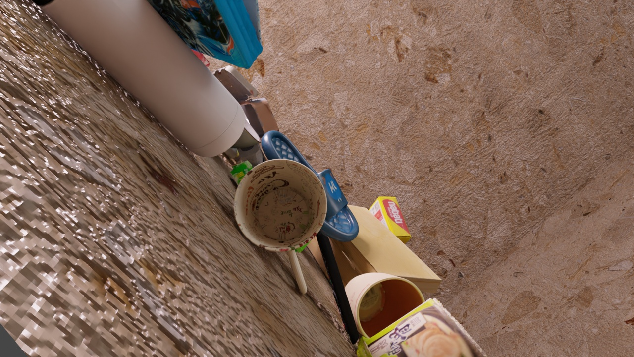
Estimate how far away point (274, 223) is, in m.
0.40
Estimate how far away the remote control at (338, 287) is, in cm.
47.0
